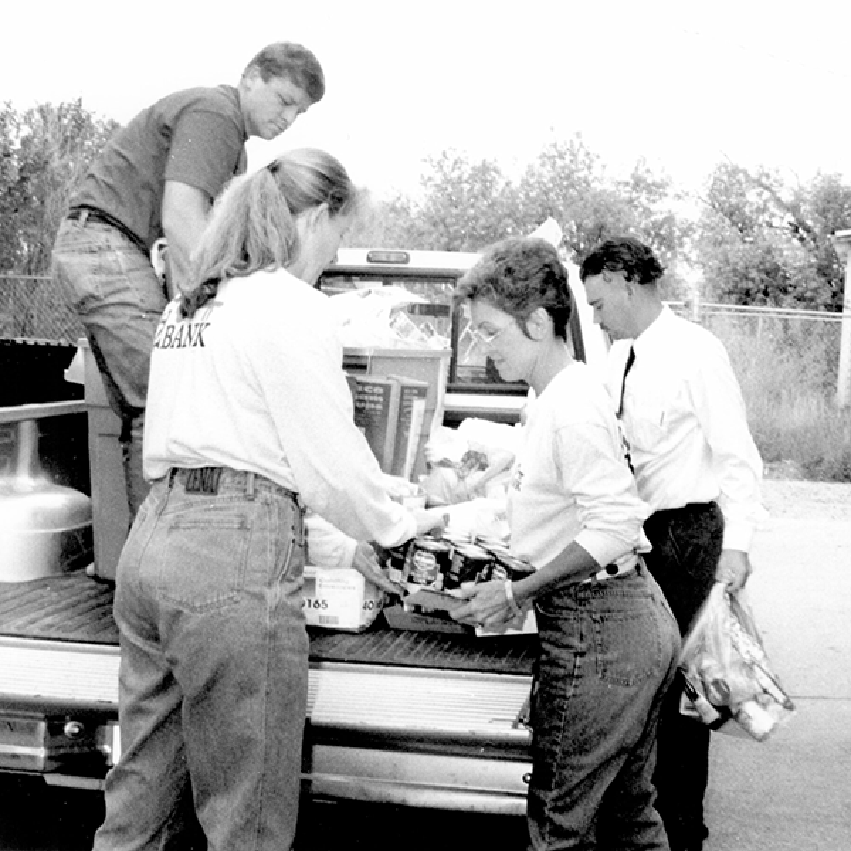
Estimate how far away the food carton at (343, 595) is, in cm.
356.1
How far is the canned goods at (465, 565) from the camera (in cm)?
317.4
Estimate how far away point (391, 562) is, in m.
3.458
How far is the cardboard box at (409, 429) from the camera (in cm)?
420.7
